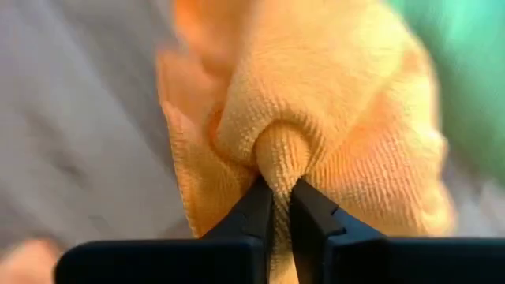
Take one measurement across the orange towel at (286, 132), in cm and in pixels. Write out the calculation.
Actual size: about 12.2 cm
Edges: (172, 151), (436, 109)
Size in the image = sqrt((436 - 172)^2 + (151 - 109)^2) = 267 px
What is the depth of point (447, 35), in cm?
15.6
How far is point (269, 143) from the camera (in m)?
0.09
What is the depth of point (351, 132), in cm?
10.7
